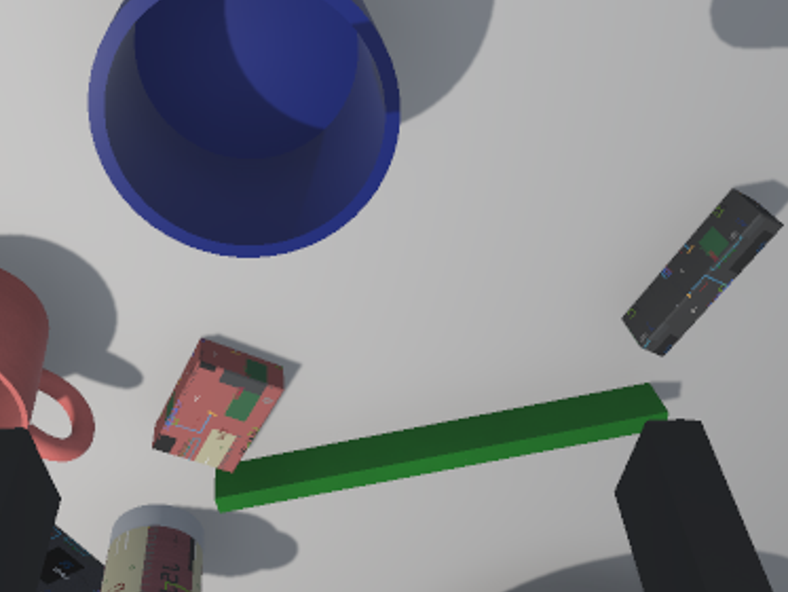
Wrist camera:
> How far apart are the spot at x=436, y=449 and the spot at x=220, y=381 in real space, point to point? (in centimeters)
11.6
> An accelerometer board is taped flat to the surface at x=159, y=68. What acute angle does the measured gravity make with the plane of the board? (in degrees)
90
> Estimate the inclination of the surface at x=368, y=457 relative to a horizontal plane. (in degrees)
89
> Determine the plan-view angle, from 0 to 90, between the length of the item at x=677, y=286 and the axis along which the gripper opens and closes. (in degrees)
62
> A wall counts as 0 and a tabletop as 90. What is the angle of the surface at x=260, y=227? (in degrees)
0
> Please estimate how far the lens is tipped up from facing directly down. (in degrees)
35
